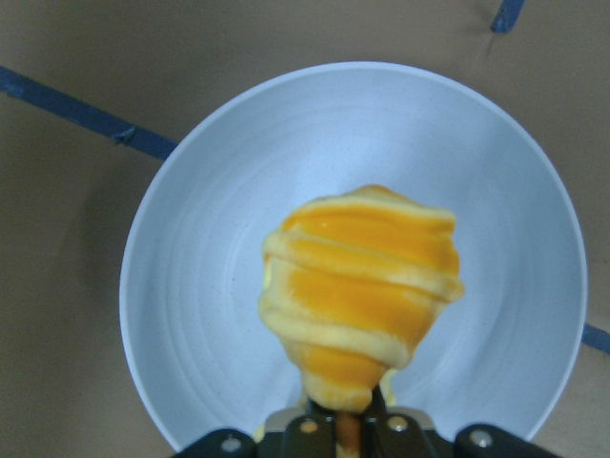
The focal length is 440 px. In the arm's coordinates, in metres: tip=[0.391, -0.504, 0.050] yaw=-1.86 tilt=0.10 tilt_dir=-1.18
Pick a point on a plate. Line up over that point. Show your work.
Plate: pixel (318, 131)
Going straight down, the gripper lands at: (340, 391)
Error right in the picture ≈ -0.002 m
Error up in the picture ≈ 0.103 m
Picture right, in the arm's axes = (cos(yaw), sin(yaw)) = (cos(-1.86), sin(-1.86)) = (-0.285, -0.958)
Picture up, in the arm's axes = (-sin(yaw), cos(yaw)) = (0.958, -0.285)
Move = error right × picture right + error up × picture up = -0.002 × (-0.285, -0.958) + 0.103 × (0.958, -0.285) = (0.099, -0.027) m
Goal = tip + move = (0.391, -0.504) + (0.099, -0.027) = (0.490, -0.531) m
Distance to move = √(0.099² + (-0.027)²) = 0.103 m
Lined up already (within 0.02 m)? 0.103 ≥ 0.02, so no
